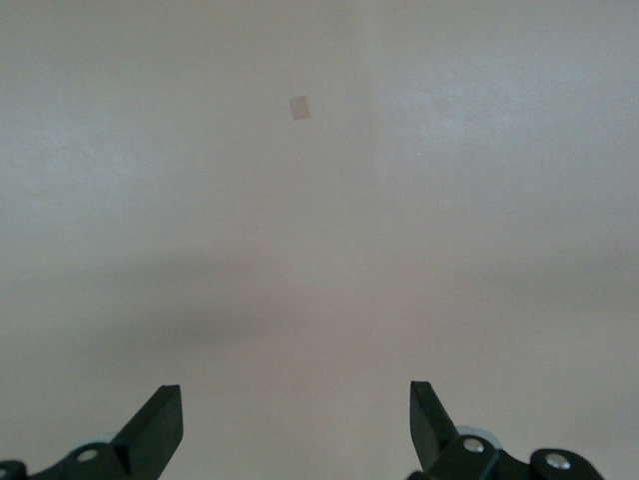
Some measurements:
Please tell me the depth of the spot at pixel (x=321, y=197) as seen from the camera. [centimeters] Roughly 54.2 centimetres
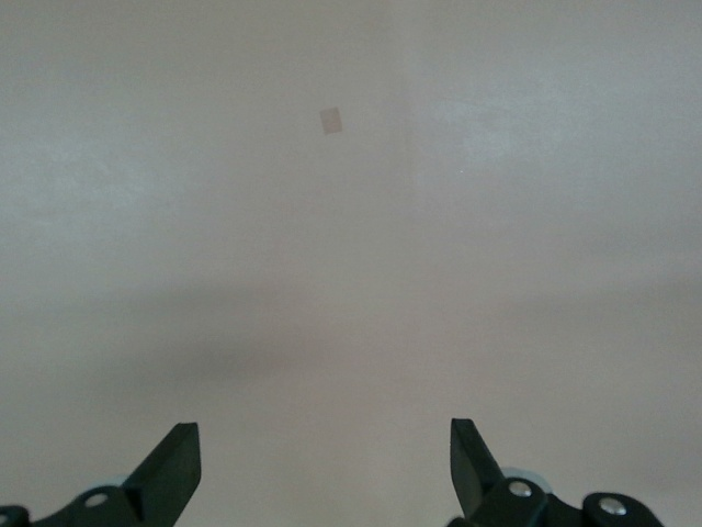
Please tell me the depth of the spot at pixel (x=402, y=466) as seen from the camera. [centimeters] Roughly 60.5 centimetres
